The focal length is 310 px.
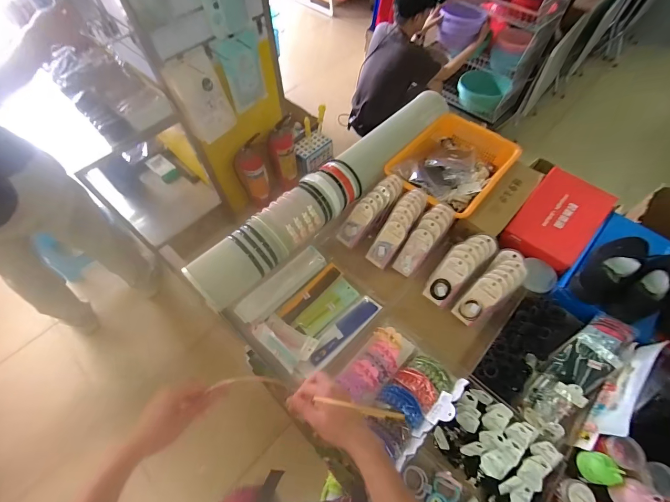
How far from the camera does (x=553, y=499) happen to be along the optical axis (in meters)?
0.615

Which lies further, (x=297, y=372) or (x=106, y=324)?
(x=106, y=324)

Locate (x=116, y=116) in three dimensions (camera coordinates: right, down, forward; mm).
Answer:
(-831, -511, 1173)

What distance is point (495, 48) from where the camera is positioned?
197.3 centimetres

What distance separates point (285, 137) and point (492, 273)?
132.7 cm

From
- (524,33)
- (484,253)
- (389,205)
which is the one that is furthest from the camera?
(524,33)

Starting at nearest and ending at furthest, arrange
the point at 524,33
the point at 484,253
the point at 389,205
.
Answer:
the point at 484,253, the point at 389,205, the point at 524,33

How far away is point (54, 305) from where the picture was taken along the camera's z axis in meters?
1.417

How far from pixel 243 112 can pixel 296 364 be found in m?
1.242

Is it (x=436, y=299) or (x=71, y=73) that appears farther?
(x=71, y=73)

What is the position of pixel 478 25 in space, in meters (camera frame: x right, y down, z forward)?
(0.835, -1.309, 1.798)

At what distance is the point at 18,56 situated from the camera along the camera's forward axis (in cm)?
92.2

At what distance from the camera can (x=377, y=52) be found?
1.803 m

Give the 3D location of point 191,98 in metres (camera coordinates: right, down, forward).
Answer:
(-0.578, -0.612, 1.240)

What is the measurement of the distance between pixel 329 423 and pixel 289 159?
158.8cm

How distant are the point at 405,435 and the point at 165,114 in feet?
4.577

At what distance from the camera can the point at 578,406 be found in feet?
2.228

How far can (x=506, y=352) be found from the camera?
70.9 centimetres

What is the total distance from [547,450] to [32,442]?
2011mm

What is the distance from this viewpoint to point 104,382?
5.172ft

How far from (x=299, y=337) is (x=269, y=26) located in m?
1.416

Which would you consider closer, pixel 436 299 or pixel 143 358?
pixel 436 299

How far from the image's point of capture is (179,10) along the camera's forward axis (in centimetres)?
111.2
